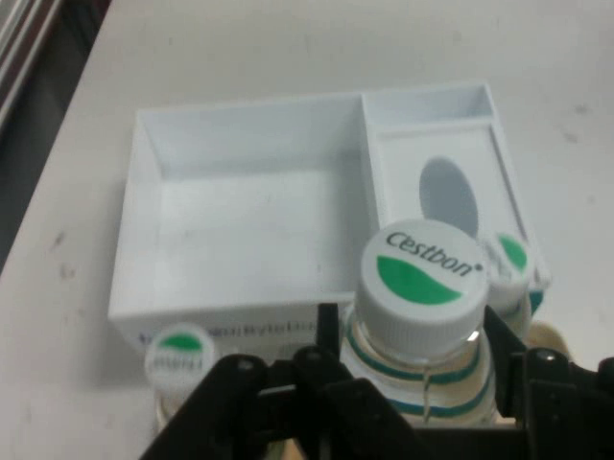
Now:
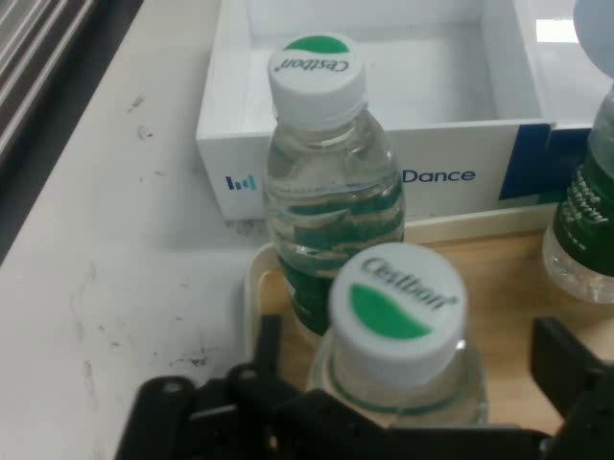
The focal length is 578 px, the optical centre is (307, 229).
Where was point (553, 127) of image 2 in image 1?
hidden
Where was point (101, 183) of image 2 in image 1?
[29, 324]
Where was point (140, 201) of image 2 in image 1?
[65, 341]
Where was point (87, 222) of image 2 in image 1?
[19, 365]
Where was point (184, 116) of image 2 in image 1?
[103, 251]
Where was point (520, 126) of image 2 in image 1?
hidden
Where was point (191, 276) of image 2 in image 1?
[112, 415]
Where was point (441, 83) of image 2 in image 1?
[325, 215]
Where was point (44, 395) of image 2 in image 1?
out of view
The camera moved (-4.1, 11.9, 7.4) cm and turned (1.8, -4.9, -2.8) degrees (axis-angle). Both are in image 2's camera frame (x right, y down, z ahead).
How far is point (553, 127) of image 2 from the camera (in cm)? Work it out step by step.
Same point in image 1: hidden, so can't triangulate
Estimated depth ≈ 31.4 cm
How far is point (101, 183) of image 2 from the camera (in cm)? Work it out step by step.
Same point in image 1: (29, 324)
Lens distortion: small
Without the rotation = (29, 324) rotated by (-1.8, 4.9, 2.8) degrees = (82, 327)
Shift in y = 327 - 183 = 144 px
Pixels from centre = 327 - 229 = 98 px
Depth = (focal length × move down - pixels from centre × move ahead) / shift = (578 × 11.9 - 98 × 7.4) / 144 = (6878.2 - 725.2) / 144 = 6153 / 144 = 42.7 cm
